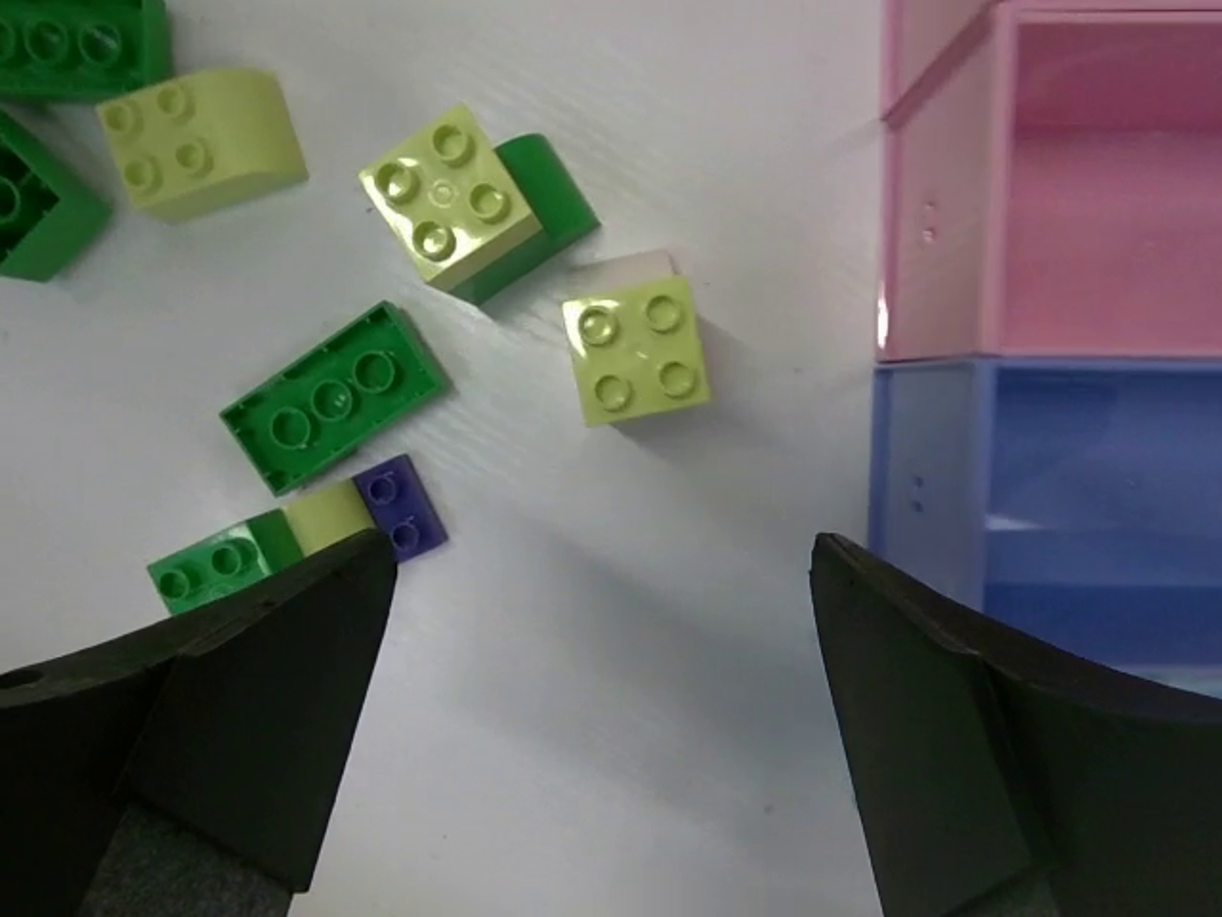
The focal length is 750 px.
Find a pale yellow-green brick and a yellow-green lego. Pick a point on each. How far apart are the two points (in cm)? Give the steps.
Pale yellow-green brick: pixel (329, 514), depth ≈ 22.2 cm
Yellow-green lego: pixel (201, 142), depth ≈ 21.3 cm
Offset across the image ≈ 11.3 cm
Depth offset = 22.2 - 21.3 = 0.9 cm
Distance = √(offset across the image² + depth offset²) = √(11.3² + 0.9²) = 11.3 cm
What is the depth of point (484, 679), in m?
0.25
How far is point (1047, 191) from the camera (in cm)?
22.8
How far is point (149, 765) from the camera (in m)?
0.07
